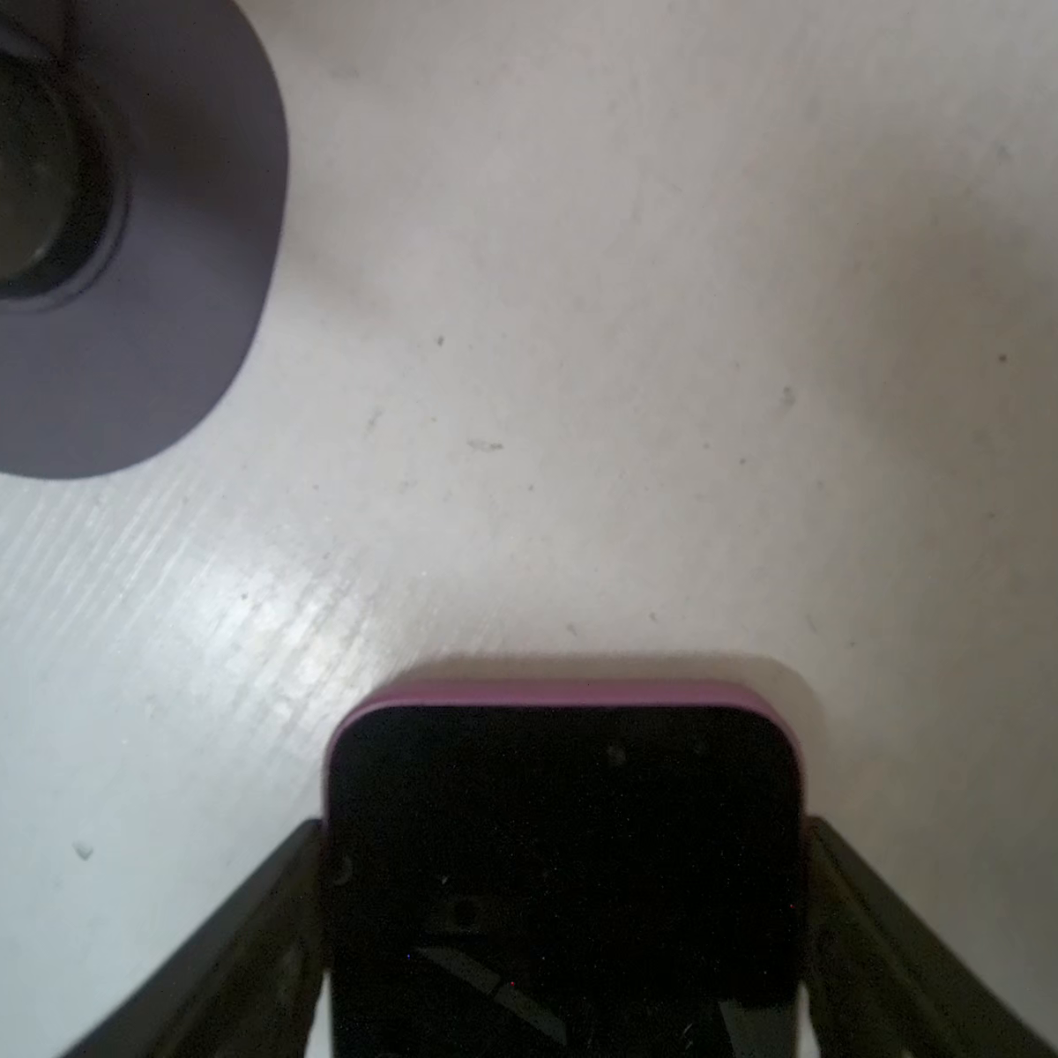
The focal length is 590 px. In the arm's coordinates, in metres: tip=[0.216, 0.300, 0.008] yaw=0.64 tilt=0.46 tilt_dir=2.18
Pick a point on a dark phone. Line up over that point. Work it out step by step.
Dark phone: pixel (560, 733)
Spot straight below the gripper: (557, 859)
Gap right in the picture ≈ 0.000 m
Gap up in the picture ≈ 0.022 m
Picture right, in the arm's axes = (cos(yaw), sin(yaw)) = (cos(0.64), sin(0.64)) = (0.802, 0.597)
Picture up, in the arm's axes = (-sin(yaw), cos(yaw)) = (-0.597, 0.802)
Move = gap right × picture right + gap up × picture up = 0.000 × (0.802, 0.597) + 0.022 × (-0.597, 0.802) = (-0.013, 0.018) m
Target = tip + move = (0.216, 0.300) + (-0.013, 0.018) = (0.203, 0.318) m
Distance to move = √((-0.013)² + 0.018²) = 0.022 m
Lined up before moving (within 0.02 m)? 0.022 ≥ 0.02, so no
